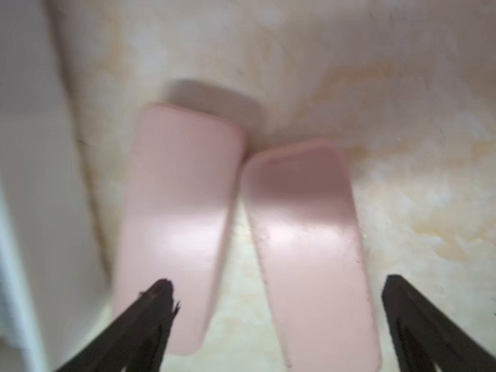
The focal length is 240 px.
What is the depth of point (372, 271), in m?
0.187
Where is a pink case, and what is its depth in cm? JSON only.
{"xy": [190, 146], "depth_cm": 15.0}
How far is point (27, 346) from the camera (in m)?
0.126
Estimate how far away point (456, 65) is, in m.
0.162
